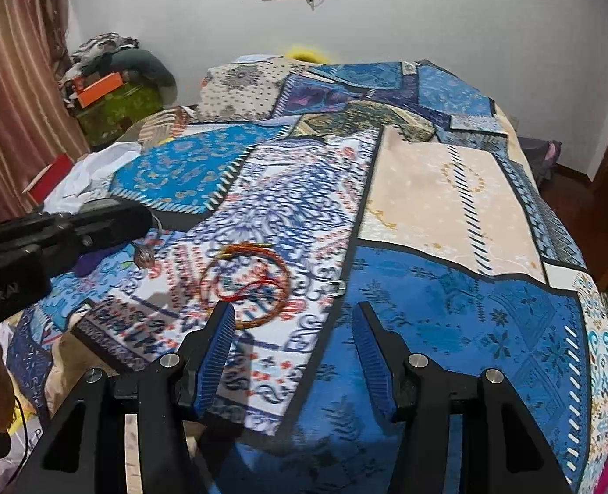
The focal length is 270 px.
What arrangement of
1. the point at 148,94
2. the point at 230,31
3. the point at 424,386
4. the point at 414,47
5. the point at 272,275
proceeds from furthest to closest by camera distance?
the point at 148,94
the point at 230,31
the point at 414,47
the point at 272,275
the point at 424,386

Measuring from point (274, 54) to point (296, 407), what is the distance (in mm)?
1578

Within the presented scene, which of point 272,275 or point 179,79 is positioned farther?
point 179,79

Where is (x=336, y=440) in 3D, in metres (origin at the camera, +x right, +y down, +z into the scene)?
(0.014, 0.074, 0.084)

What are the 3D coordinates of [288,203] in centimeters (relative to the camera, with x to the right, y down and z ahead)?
(-1.2, -3.3, 20.3)

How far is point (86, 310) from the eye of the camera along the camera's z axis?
0.615 ft

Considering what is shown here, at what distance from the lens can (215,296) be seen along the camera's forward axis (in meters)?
0.16

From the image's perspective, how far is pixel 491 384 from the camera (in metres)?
0.06

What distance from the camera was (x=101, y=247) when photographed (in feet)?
0.33

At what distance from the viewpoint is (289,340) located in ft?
0.43

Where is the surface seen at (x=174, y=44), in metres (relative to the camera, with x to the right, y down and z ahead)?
(-0.778, -1.251, 1.175)

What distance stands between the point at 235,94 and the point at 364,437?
2.202 feet

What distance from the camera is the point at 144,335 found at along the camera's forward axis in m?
0.14

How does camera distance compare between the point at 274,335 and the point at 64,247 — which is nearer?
the point at 64,247

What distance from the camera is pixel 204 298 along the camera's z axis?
0.16 meters

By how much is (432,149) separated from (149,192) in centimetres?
36.9

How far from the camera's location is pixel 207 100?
1.912 ft

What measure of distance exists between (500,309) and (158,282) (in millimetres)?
232

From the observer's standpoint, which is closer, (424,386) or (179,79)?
(424,386)

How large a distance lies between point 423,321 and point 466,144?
458 mm

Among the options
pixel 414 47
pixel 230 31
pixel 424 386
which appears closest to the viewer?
pixel 424 386

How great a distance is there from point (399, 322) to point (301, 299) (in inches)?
2.23

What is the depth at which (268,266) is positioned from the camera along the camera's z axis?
0.17 meters
